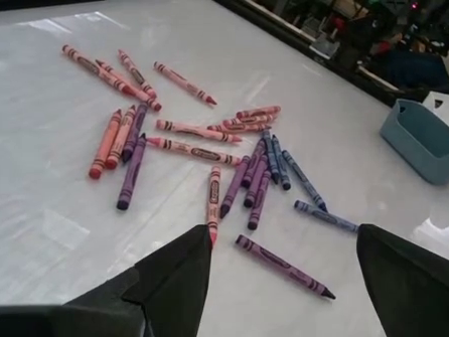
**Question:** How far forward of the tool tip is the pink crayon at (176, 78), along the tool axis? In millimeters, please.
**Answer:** 287 millimeters

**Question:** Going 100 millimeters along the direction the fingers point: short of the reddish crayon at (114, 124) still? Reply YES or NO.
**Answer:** YES

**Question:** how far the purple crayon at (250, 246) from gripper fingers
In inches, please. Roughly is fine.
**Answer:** 5 inches

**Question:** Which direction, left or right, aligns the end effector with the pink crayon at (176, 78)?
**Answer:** Left

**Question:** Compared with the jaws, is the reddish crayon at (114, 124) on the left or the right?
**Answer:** Left

